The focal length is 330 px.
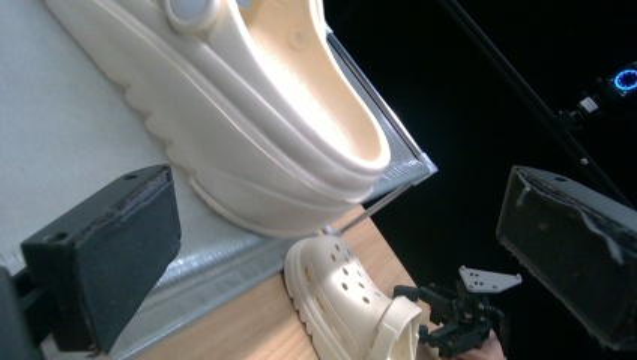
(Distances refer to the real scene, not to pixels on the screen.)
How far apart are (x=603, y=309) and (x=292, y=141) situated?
0.092m

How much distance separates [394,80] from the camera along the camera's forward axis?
4.053 feet

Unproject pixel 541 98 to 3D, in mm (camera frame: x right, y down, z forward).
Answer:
(733, -265, 1053)

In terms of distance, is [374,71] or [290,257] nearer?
[290,257]

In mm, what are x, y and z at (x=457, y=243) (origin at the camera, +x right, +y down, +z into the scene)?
(527, 242, 1216)

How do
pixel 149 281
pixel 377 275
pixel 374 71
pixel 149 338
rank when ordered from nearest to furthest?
pixel 149 281
pixel 149 338
pixel 377 275
pixel 374 71

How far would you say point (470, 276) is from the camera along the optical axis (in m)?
0.467

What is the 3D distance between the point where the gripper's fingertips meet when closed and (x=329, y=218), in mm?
30

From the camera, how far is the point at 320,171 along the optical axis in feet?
0.396

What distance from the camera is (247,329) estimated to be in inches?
13.08

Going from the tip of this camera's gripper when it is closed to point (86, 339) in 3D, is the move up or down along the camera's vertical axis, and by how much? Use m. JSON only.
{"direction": "down", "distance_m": 0.023}

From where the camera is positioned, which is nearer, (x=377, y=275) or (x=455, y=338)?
(x=455, y=338)

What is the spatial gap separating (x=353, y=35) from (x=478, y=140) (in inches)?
24.22

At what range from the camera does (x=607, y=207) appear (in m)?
0.066

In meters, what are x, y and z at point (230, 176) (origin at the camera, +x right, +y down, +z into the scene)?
(-0.034, -0.001, 0.127)

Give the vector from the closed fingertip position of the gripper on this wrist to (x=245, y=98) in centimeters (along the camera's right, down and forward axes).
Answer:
(-3.6, -3.6, 0.3)

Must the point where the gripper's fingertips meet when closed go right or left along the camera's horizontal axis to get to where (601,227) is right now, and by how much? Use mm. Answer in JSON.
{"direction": "right", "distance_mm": 45}

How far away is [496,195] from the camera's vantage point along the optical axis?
1141mm

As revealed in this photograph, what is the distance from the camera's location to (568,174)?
3.444 ft

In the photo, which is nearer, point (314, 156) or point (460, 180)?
point (314, 156)

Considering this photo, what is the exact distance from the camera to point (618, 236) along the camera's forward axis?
0.060 m

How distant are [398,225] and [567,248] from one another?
1.266 metres

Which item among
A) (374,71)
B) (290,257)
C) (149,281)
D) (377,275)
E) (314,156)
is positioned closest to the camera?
(149,281)

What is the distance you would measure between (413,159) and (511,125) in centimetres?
89.5

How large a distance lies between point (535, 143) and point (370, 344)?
3.410 feet

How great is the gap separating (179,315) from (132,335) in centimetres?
4.1

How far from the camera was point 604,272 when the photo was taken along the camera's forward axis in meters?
0.063
